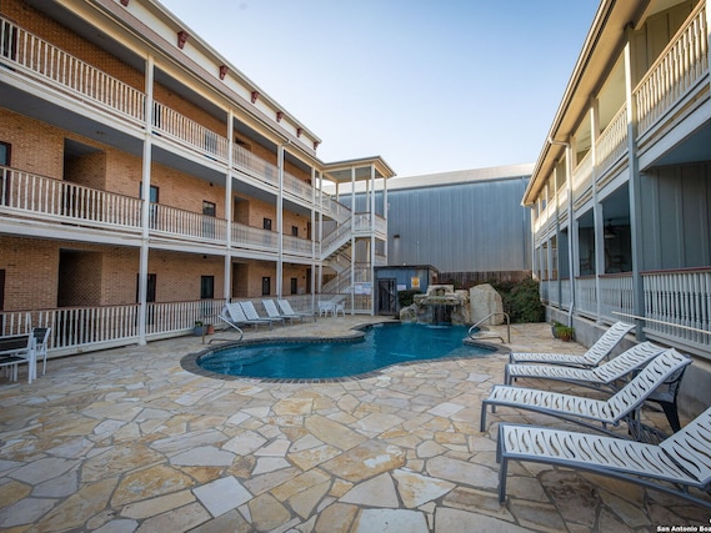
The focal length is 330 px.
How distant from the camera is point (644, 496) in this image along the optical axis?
2494 mm

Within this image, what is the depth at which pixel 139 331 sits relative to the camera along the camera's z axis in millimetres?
9548

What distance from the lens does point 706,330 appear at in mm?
4032

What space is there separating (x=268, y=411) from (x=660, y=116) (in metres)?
7.37

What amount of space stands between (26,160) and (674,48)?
1394 cm

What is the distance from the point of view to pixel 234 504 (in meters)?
2.50

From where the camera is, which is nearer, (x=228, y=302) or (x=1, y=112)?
(x=1, y=112)

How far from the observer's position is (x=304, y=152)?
17.1 m

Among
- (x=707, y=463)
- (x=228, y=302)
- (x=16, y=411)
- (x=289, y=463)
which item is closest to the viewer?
(x=707, y=463)

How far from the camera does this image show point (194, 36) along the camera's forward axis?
1348cm

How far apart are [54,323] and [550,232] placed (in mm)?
16711

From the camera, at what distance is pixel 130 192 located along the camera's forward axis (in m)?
11.2

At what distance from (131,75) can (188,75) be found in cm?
202

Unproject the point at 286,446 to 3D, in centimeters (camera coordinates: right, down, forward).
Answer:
(-70, 185, 342)

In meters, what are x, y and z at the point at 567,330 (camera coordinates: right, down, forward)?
(5.79, 1.74, 8.92)

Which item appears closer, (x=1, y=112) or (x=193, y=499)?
(x=193, y=499)

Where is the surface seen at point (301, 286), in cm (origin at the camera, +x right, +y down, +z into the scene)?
(-342, 128, 2131)

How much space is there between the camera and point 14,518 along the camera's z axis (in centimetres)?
243

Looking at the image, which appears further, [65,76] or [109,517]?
[65,76]

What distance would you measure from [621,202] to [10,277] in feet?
52.5

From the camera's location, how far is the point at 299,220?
21.0m

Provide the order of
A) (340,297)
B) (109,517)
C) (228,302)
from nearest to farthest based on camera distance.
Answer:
(109,517) → (228,302) → (340,297)

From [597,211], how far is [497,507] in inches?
311
